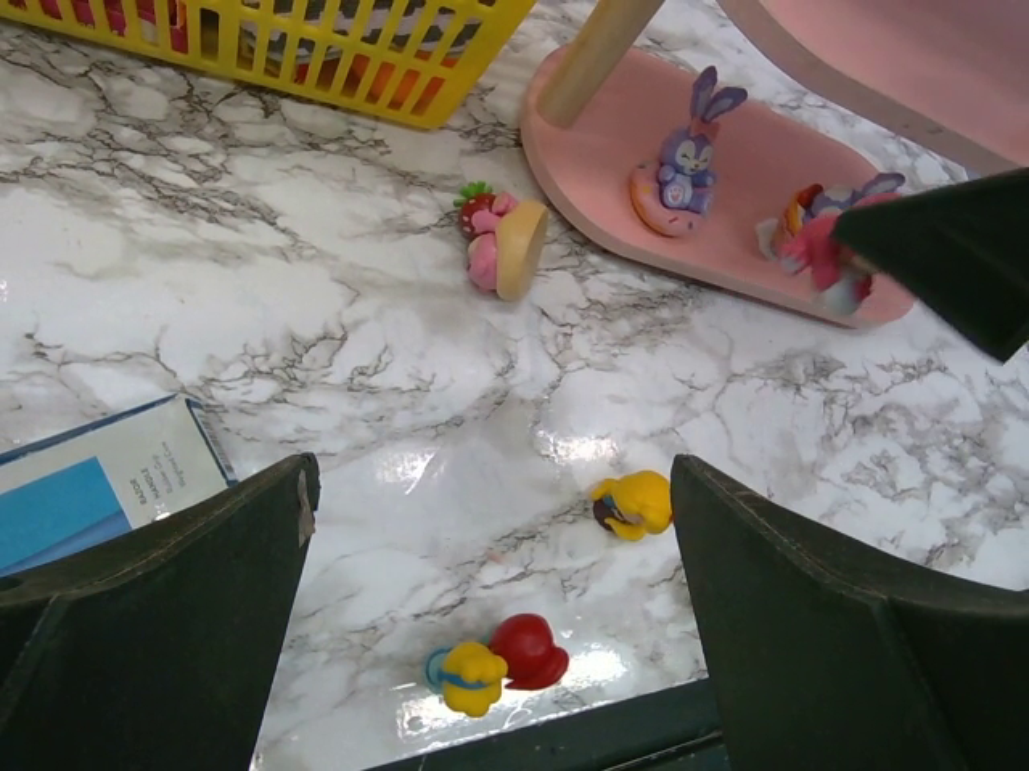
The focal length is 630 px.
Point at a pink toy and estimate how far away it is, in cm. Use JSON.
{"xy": [505, 225], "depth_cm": 36.6}
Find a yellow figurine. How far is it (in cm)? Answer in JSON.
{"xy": [631, 505], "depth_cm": 35.3}
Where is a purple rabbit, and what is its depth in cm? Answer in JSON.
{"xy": [687, 180], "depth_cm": 42.6}
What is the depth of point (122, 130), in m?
0.337
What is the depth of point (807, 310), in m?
0.503
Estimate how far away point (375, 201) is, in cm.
38.8
